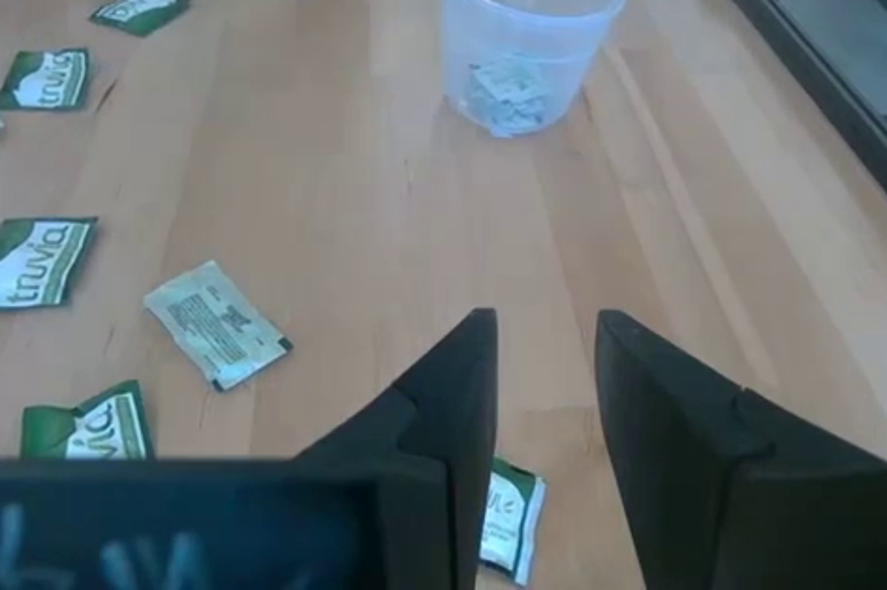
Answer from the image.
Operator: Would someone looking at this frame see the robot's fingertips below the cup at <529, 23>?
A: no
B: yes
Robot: B
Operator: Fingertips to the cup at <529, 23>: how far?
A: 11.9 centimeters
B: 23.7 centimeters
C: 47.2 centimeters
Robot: B
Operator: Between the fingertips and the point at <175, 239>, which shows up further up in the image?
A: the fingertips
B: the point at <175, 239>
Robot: B
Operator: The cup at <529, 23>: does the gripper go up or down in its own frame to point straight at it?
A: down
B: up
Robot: B
